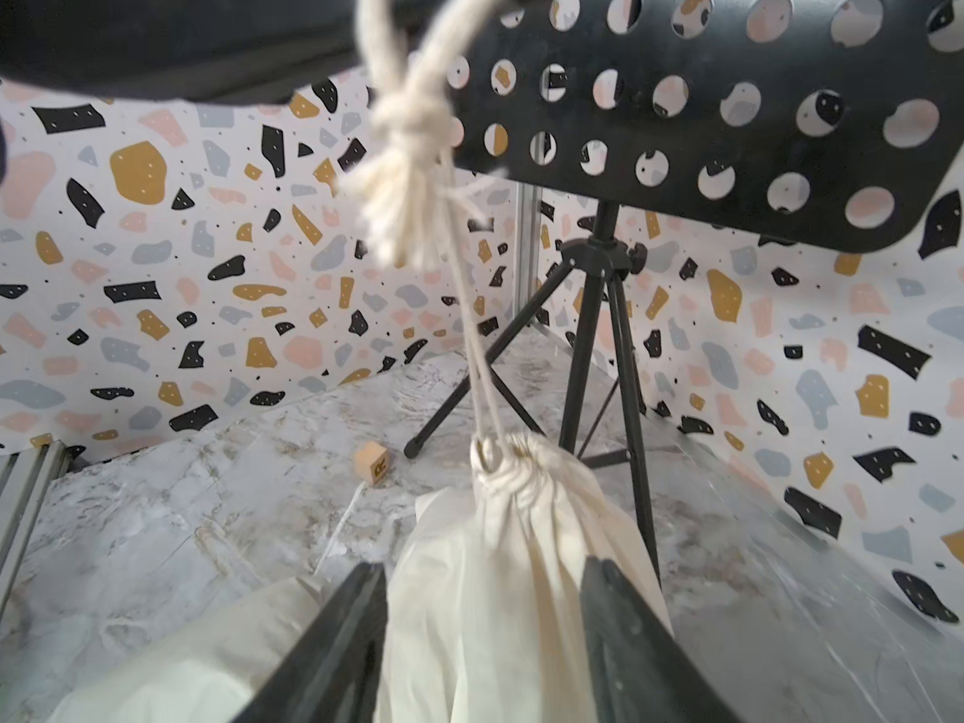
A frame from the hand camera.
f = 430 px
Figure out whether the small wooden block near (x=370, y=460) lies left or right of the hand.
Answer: The answer is left.
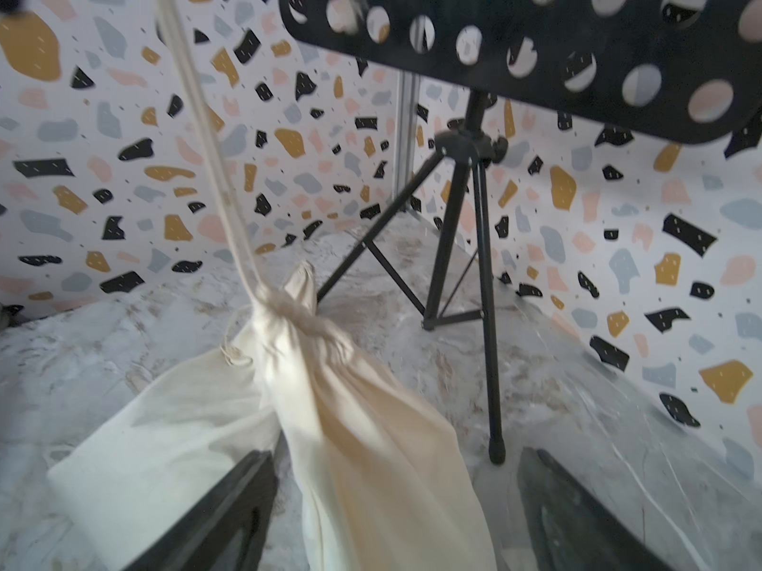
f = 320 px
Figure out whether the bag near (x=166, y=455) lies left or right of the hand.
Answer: The answer is left.
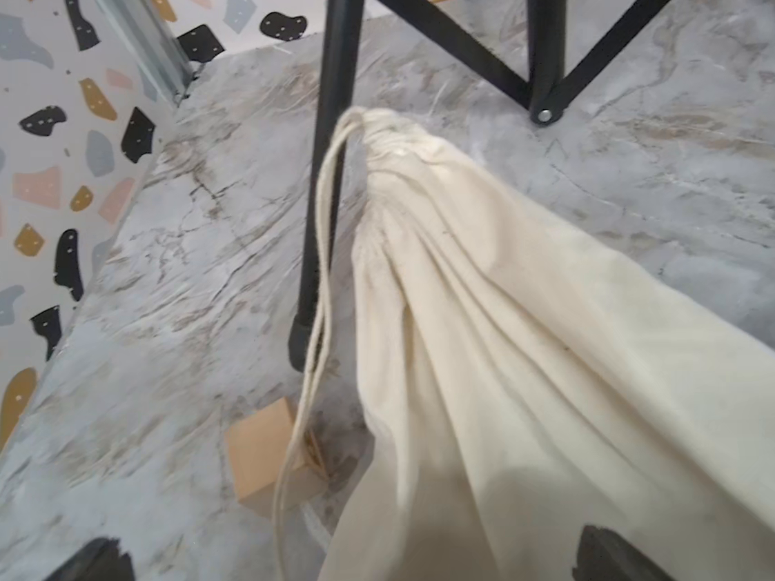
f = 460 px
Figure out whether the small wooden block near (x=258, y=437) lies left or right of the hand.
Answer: The answer is left.
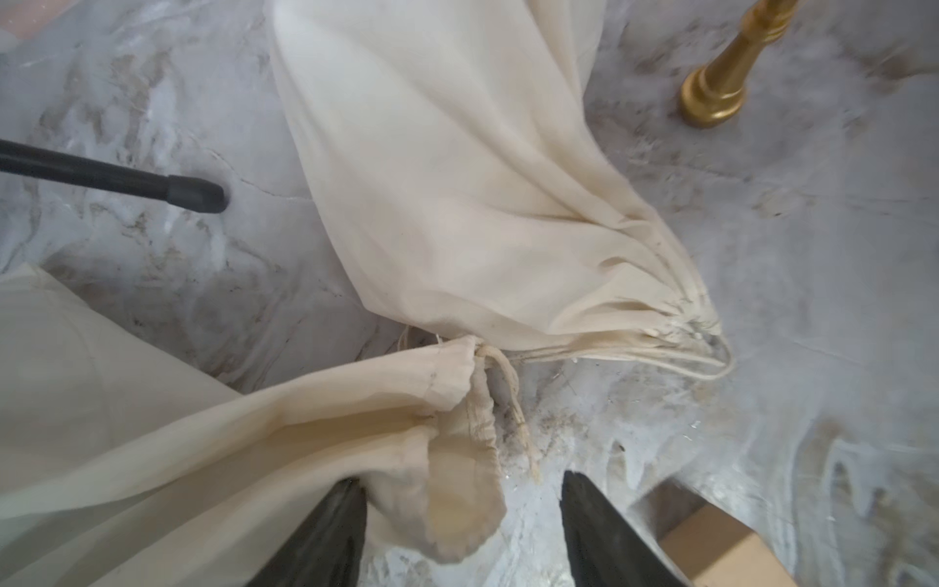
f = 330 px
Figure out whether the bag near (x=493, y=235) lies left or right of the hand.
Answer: The answer is right.
